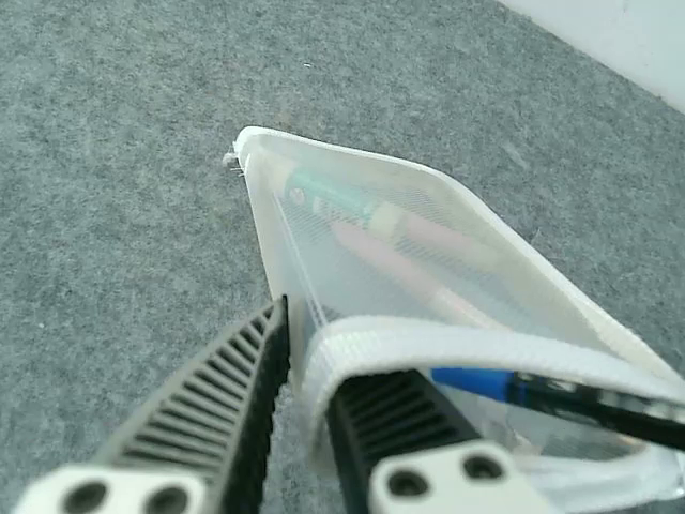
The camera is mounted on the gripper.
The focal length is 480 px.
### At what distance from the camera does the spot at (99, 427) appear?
Looks like 21.4cm.

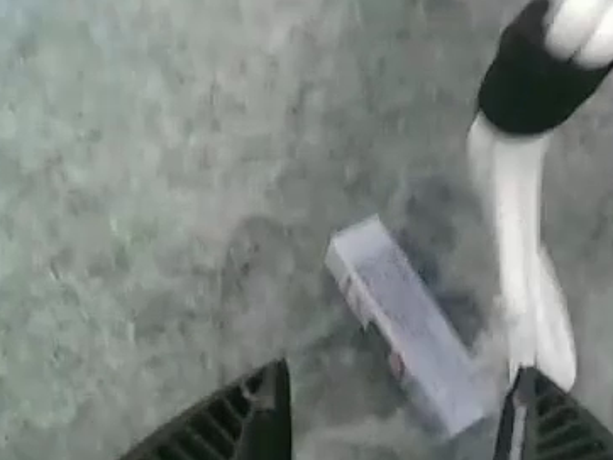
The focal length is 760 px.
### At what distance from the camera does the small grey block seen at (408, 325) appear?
Looks like 19.0cm.

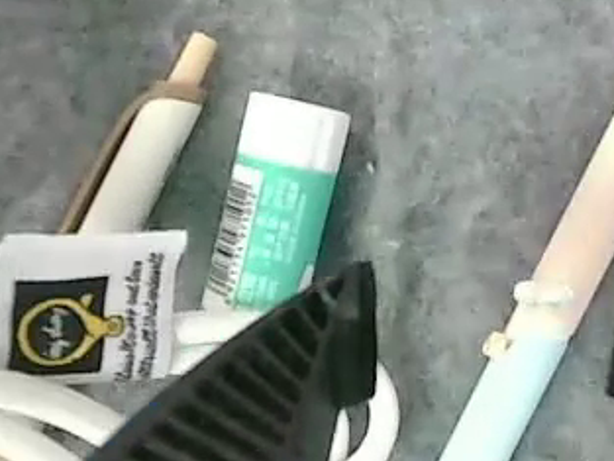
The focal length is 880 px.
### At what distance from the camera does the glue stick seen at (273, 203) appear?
Looks like 16.7cm.

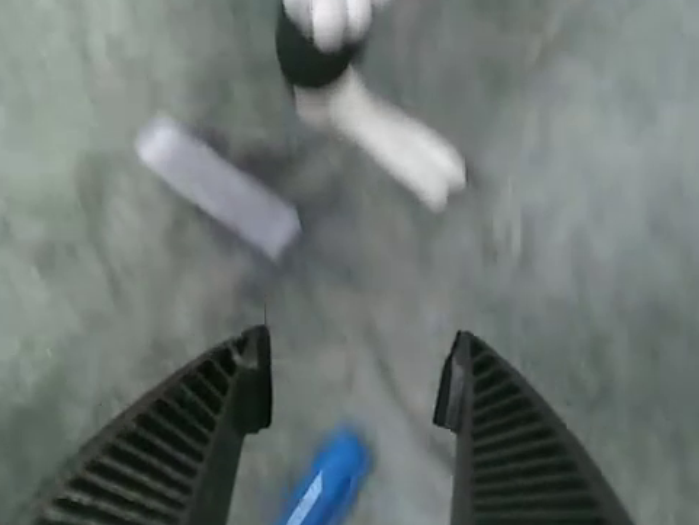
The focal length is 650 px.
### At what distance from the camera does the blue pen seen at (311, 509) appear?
Looks like 20.5cm.

